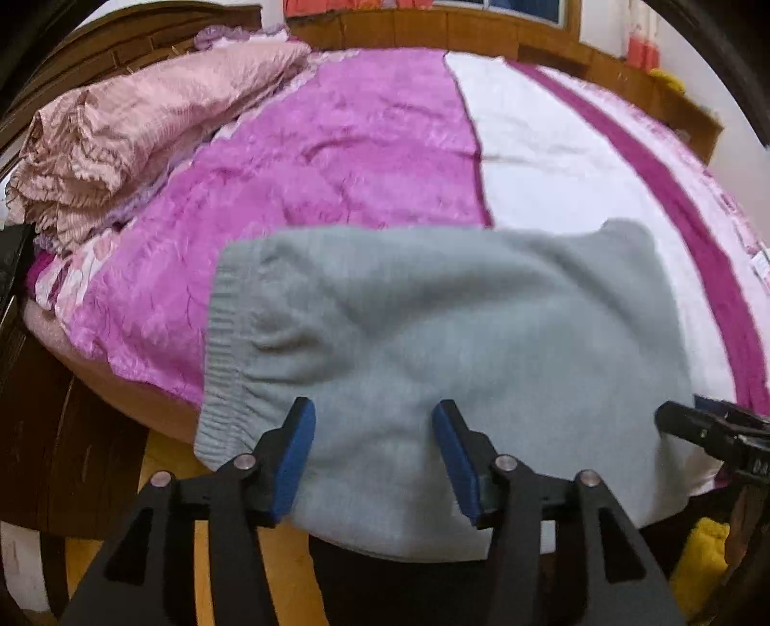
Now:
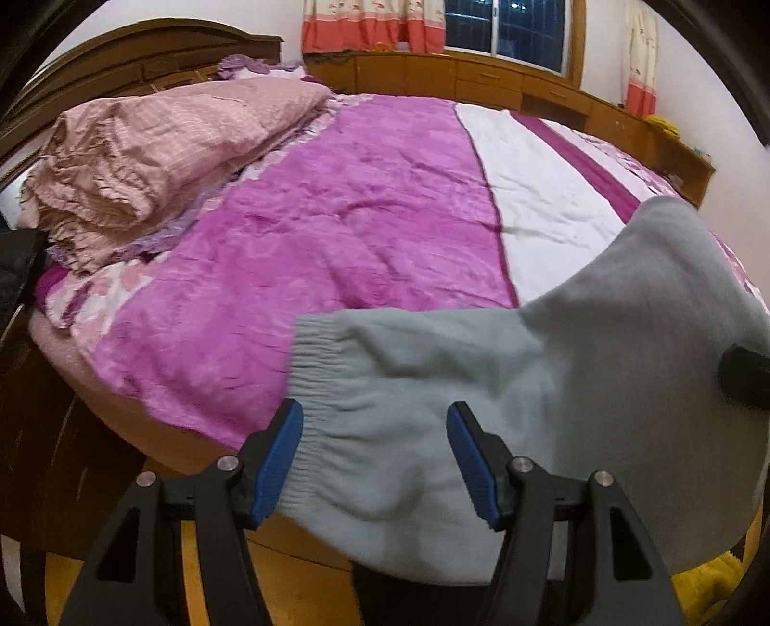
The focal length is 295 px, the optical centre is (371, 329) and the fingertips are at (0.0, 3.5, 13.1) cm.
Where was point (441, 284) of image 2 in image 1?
[400, 210]
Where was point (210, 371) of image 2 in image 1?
[157, 320]
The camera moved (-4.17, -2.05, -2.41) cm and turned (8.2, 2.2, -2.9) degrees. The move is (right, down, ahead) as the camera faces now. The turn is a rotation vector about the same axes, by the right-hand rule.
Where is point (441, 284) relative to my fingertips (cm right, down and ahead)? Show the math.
In image 1: (400, 210)
Lens distortion: small
Without the rotation = (400, 210) rotated by (-8.2, -2.2, 2.9) degrees = (392, 258)
Shift in x = 392 − 441 = -49 px
Pixels from centre = 392 − 371 = 21 px
Depth = (focal length × move right − pixels from centre × move ahead) / shift = (295 × (-4.17) − 21 × (-2.41)) / (-49) = (-1230.15 − (-50.61)) / (-49) = -1179.54 / (-49) = 24.1 cm
Right of the camera = (x − centre x) × depth / focal length = (441 − 371) × 24.1 / 295 = 5.7 cm
Down from the camera = (y − centre y) × depth / focal length = (284 − 329) × 24.1 / 295 = -3.7 cm
Offset = (right, down, depth) − fingertips = (5.7, -3.7, 24.1) − (0.0, 3.5, 13.1) = (5.7, -7.2, 11.0) cm
Would the fingertips close on that exact spot? no
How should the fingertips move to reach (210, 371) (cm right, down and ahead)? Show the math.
In image 1: (157, 320)
Lens distortion: too large to triangulate
Depth ≈ 18.6 cm
Right of the camera ≈ -11.5 cm
Down from the camera ≈ 3.0 cm
Offset = (right, down, depth) − fingertips = (-11.5, 3.0, 18.6) − (0.0, 3.5, 13.1) = (-11.5, -0.5, 5.5) cm
Would the fingertips close on that exact spot? no
